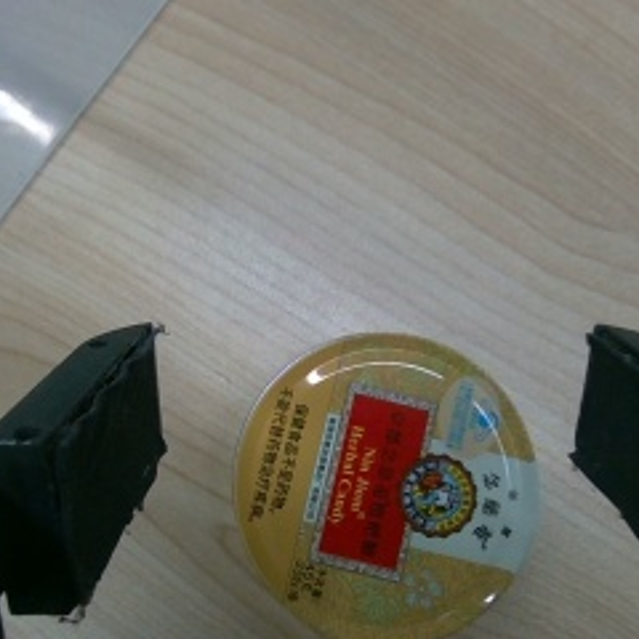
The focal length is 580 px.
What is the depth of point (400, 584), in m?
0.127
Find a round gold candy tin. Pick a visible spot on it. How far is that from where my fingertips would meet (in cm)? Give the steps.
Where the fingertips would meet: at (363, 363), depth ≈ 11.2 cm
Round gold candy tin: at (387, 480), depth ≈ 13.0 cm
Ahead = object depth - fingertip depth = 13.0 - 11.2 = 1.8 cm
Right of the fingertips ≈ 0.7 cm
Down from the fingertips ≈ 2.8 cm
Distance = √(ahead² + right² + down²) = √(1.8² + 0.7² + 2.8²) = 3.4 cm
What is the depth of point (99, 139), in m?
0.166
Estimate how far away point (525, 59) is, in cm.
17.7
